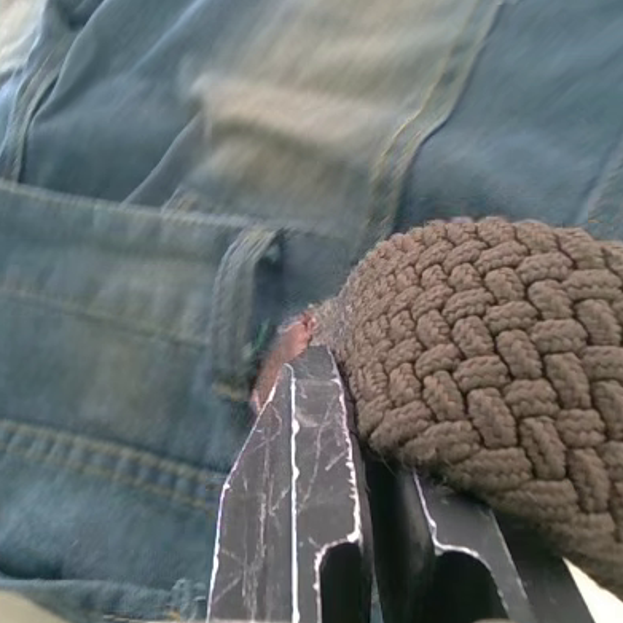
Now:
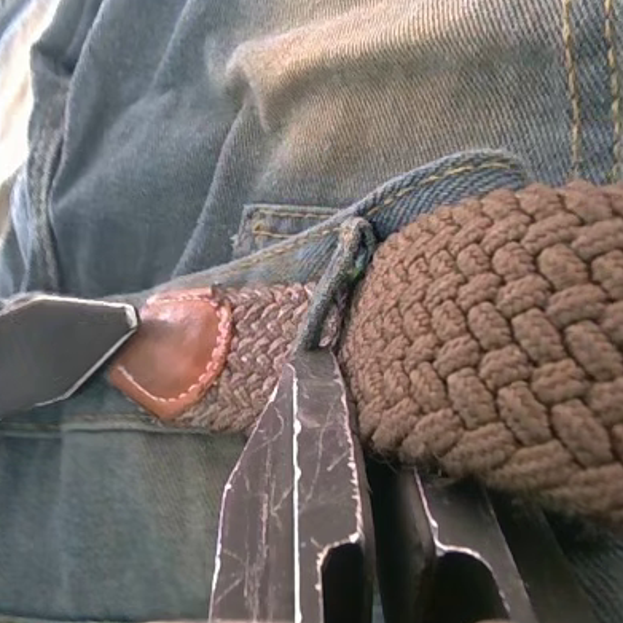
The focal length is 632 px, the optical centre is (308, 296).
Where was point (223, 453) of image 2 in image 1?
[124, 331]
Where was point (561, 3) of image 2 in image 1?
[379, 156]
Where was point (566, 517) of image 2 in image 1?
on the gripper
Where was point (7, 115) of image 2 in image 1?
out of view
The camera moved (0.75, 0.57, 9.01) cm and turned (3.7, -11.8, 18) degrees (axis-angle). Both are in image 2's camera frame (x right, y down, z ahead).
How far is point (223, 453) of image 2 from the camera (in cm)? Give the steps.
In image 1: (124, 331)
Lens distortion: small
Corrected for the turn = (124, 331) rotated by (-3.7, 11.8, -18) degrees = (281, 404)
Disparity in x = 281 - 223 = 58 px
Pixels from centre = 281 - 308 = -27 px
Depth = (focal length · move right - pixels from centre · move ahead) / disparity = (632 · 0.75 - (-27) · 9.01) / 58 = (474 - (-243.27)) / 58 = 717.27 / 58 = 12.4 cm
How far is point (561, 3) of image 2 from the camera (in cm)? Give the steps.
In image 1: (379, 156)
Lens distortion: small
Corrected for the turn = (379, 156) rotated by (-3.7, 11.8, -18) degrees = (469, 157)
Disparity in y = 157 - 3 = 154 px
Pixels from centre = 157 - 296 = -139 px
Depth = (focal length · move down - pixels from centre · move ahead) / disparity = (632 · 0.57 - (-139) · 9.01) / 154 = (360.24 - (-1252.39)) / 154 = 1612.63 / 154 = 10.5 cm
